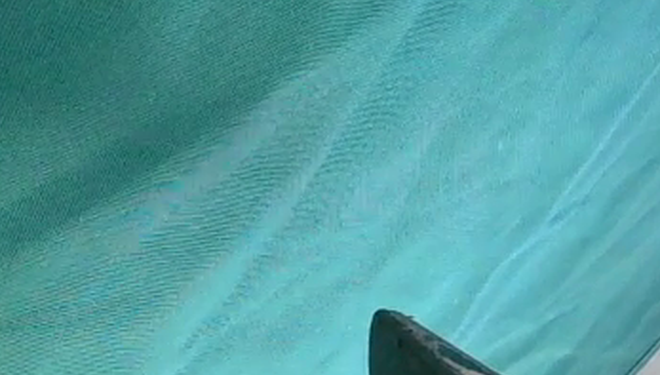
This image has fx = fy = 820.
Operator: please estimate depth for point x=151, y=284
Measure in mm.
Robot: 170 millimetres or so.
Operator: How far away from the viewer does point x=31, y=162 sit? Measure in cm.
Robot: Maybe 13.1 centimetres.
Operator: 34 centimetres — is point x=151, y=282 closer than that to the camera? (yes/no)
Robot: yes
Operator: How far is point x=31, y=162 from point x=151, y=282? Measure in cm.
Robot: The distance is about 4.7 centimetres.
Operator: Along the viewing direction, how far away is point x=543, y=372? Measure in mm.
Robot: Somewhere near 390 millimetres.
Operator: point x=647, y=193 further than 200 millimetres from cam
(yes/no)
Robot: yes
